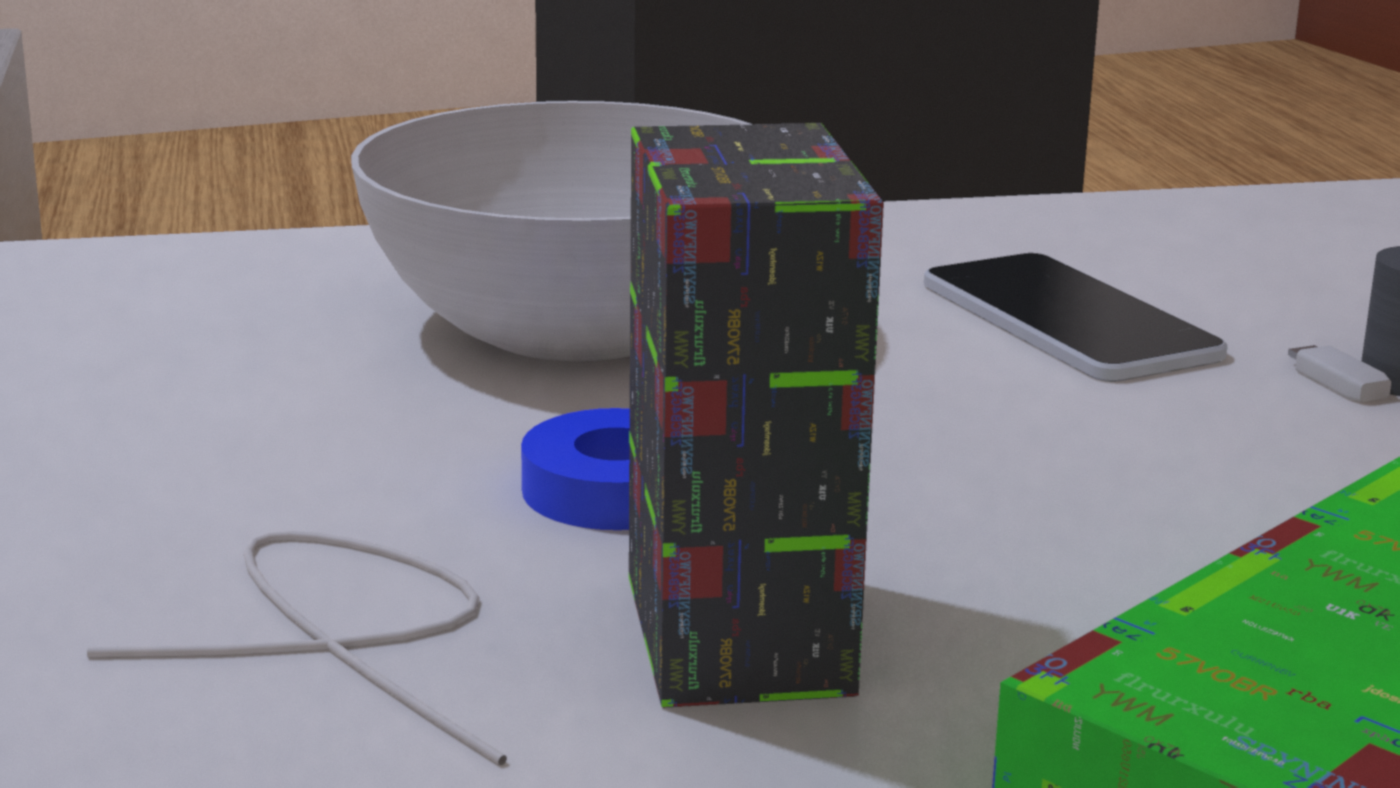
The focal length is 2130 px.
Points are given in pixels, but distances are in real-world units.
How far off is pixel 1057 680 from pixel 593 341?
379 millimetres

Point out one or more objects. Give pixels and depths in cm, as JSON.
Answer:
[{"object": "phone", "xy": [1075, 317], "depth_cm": 97.2}, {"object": "bowl", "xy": [511, 258], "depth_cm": 86.2}]

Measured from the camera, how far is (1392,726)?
54.4cm

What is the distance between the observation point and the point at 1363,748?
0.533 metres

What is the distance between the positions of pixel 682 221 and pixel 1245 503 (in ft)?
1.013

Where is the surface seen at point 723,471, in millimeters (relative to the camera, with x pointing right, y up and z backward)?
(7, -23, -627)

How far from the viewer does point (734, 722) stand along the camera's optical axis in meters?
0.647

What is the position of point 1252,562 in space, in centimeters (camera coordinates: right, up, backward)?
(16.4, -5.0, -63.1)

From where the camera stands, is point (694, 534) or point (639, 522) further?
point (639, 522)

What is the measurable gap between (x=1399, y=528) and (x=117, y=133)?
3.598 meters

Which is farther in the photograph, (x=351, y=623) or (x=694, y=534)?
(x=351, y=623)

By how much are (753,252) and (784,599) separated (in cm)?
11.1

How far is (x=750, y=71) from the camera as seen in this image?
189.7 centimetres

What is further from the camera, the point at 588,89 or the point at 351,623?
the point at 588,89

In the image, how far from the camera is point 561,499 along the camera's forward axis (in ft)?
2.538

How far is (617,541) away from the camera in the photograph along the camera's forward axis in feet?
2.505

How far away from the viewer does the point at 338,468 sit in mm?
819

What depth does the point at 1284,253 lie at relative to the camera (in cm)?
109.5
